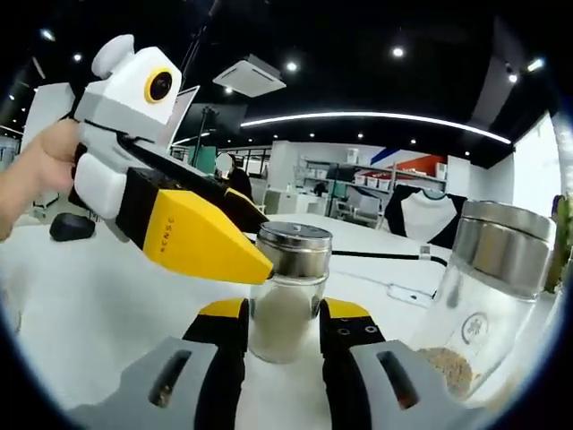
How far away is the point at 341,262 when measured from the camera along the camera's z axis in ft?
1.036

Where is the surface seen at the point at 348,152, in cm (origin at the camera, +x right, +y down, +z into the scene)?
(178.4, -168.8, 475.5)

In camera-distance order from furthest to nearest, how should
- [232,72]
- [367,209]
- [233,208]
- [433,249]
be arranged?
1. [367,209]
2. [232,72]
3. [433,249]
4. [233,208]

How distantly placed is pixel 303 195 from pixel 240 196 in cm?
328.5

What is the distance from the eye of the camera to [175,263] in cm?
5.1

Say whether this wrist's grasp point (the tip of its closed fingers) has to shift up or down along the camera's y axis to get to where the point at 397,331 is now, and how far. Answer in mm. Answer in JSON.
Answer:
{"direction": "down", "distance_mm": 59}

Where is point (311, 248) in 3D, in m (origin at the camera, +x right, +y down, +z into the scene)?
(0.013, 0.016, 0.086)

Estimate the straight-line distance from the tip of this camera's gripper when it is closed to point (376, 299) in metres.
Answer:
0.135

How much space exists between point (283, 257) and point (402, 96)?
376.3 cm

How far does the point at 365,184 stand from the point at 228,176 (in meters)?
3.944

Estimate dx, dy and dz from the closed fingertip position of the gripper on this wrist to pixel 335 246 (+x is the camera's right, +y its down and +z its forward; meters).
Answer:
(0.107, 0.017, 0.286)

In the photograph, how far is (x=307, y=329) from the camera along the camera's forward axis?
0.099 meters

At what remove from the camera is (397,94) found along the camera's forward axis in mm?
2379

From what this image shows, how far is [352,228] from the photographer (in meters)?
0.699

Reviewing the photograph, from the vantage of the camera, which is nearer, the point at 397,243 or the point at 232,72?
the point at 397,243

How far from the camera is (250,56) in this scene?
6.493 feet

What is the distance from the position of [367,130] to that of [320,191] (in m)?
2.192

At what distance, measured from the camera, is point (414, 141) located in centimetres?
377.6

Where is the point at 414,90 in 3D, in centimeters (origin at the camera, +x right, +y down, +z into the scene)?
(217.1, -205.4, 203.7)

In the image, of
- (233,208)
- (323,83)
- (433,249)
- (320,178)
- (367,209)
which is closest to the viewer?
(233,208)

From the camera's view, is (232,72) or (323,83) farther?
(323,83)

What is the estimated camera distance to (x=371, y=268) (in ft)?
0.995

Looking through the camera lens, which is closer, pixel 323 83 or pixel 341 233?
pixel 341 233

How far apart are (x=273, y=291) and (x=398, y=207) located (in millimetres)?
992

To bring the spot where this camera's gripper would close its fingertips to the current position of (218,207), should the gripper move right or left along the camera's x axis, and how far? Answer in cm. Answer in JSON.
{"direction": "left", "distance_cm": 5.7}

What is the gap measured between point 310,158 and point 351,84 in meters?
2.817

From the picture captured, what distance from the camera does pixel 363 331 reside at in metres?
0.066
